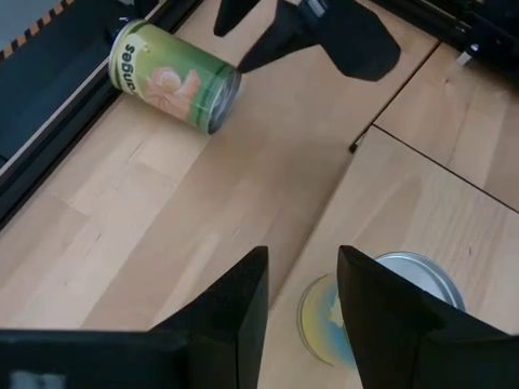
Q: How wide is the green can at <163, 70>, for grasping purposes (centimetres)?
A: Approx. 6.2 cm.
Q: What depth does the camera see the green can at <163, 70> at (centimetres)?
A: Approx. 29.6 cm.
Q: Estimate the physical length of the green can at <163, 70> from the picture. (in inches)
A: Approx. 4.5 in.
